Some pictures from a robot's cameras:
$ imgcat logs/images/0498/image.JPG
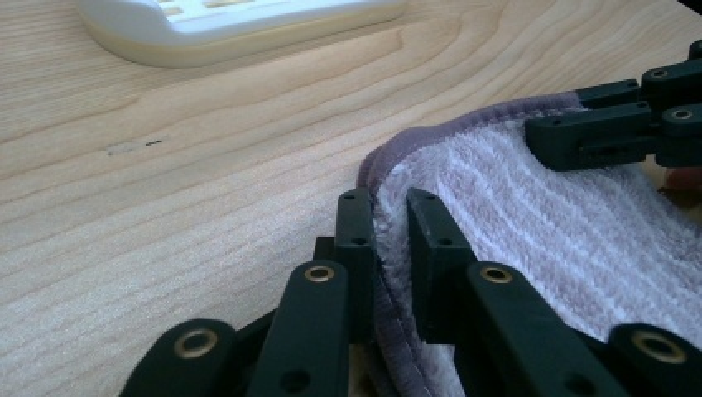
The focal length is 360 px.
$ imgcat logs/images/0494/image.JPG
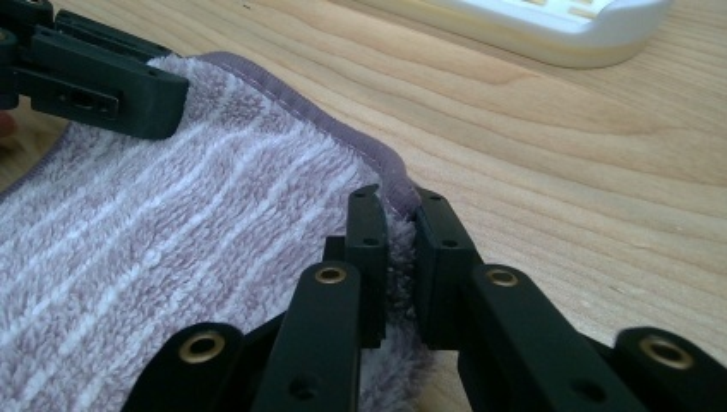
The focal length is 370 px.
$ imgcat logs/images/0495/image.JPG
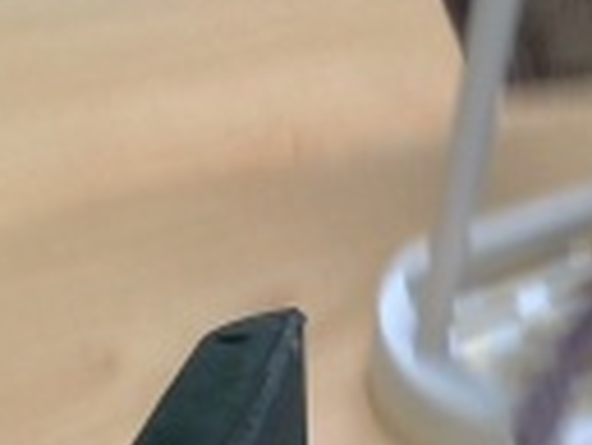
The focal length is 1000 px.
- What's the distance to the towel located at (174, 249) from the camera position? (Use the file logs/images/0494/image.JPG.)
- ~9.9 cm
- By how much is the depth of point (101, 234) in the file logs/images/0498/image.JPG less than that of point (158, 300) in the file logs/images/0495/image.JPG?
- 16.5 cm
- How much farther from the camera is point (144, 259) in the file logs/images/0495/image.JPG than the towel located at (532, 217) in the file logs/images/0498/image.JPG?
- 15.0 cm
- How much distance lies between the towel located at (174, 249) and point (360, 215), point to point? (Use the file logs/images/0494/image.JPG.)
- ~5.3 cm
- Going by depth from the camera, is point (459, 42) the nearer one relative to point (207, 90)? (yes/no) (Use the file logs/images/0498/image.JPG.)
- no
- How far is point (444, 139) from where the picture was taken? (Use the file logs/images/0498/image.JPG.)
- ~13.8 cm
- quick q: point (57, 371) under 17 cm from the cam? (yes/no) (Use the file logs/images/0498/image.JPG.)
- yes
